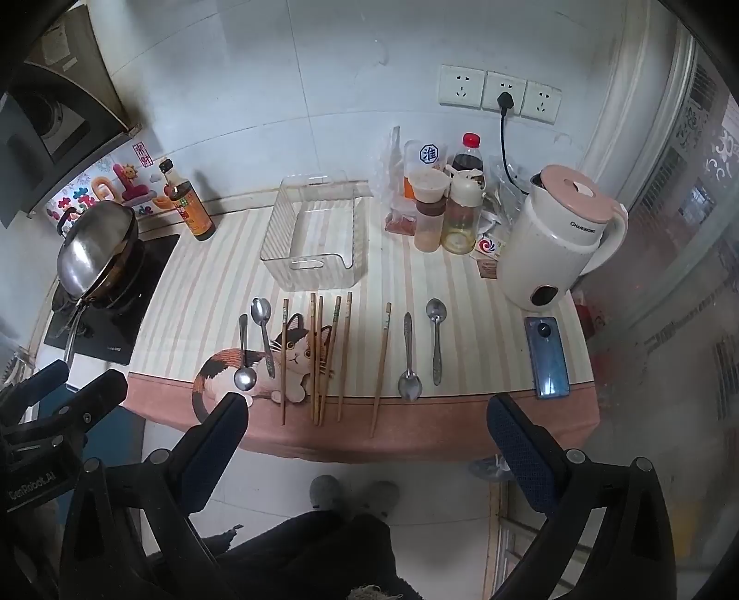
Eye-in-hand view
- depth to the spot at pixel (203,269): 605 mm.
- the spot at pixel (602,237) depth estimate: 382 mm.
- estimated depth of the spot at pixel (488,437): 399 mm.
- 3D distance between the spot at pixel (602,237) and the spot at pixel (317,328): 568 mm.
